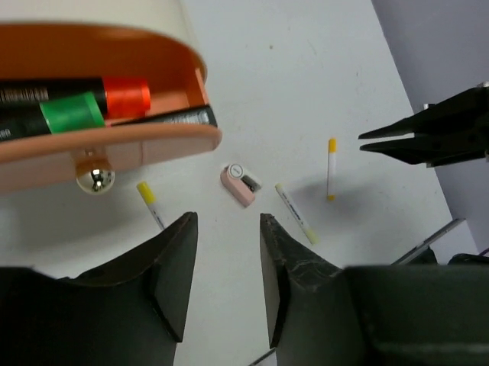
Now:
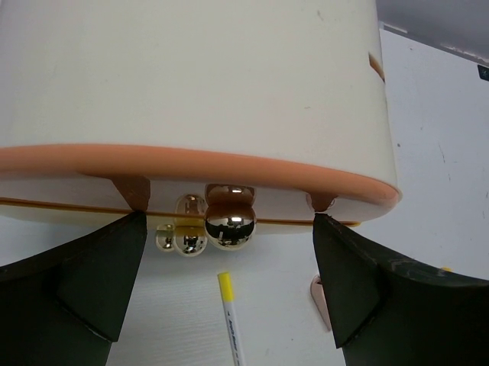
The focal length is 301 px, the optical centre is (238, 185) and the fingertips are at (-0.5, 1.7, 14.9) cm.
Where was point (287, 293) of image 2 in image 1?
[201, 186]
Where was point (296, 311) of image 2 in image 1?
[213, 198]
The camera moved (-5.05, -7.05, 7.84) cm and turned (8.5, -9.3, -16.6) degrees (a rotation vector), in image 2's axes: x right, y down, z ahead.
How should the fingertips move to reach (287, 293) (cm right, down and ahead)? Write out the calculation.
Same point in image 1: (201, 186)
Lens distortion: small
Without the rotation = (201, 186) rotated by (-8.5, 9.3, 16.6) degrees = (244, 227)
Parallax in y = 227 - 293 = -66 px
Pixels from centre = 227 - 185 = 42 px
Depth = (focal length * move down - pixels from centre * move ahead) / parallax = (301 * (-7.05) - 42 * 7.84) / (-66) = (-2122.05 - 329.28) / (-66) = -2451.33 / (-66) = 37.1 cm
Right of the camera = (x - centre x) * depth / focal length = (287 - 238) * 37.1 / 301 = 6.0 cm
Down from the camera = (y - centre y) * depth / focal length = (293 - 185) * 37.1 / 301 = 13.3 cm
From the fingertips = (right, down, depth) - fingertips = (6.0, 13.3, 37.1) - (-0.5, 1.7, 14.9) = (6.5, 11.6, 22.2) cm
Would closing now pinch that exact spot? no
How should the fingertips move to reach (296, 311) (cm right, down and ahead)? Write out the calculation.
Same point in image 1: (213, 198)
Lens distortion: small
Without the rotation = (213, 198) rotated by (-8.5, 9.3, 16.6) degrees = (252, 242)
Parallax in y = 242 - 311 = -69 px
Pixels from centre = 242 - 185 = 57 px
Depth = (focal length * move down - pixels from centre * move ahead) / parallax = (301 * (-7.05) - 57 * 7.84) / (-69) = (-2122.05 - 446.88) / (-69) = -2568.93 / (-69) = 37.2 cm
Right of the camera = (x - centre x) * depth / focal length = (296 - 238) * 37.2 / 301 = 7.2 cm
Down from the camera = (y - centre y) * depth / focal length = (311 - 185) * 37.2 / 301 = 15.6 cm
From the fingertips = (right, down, depth) - fingertips = (7.2, 15.6, 37.2) - (-0.5, 1.7, 14.9) = (7.7, 13.9, 22.3) cm
Would closing now pinch that exact spot? no
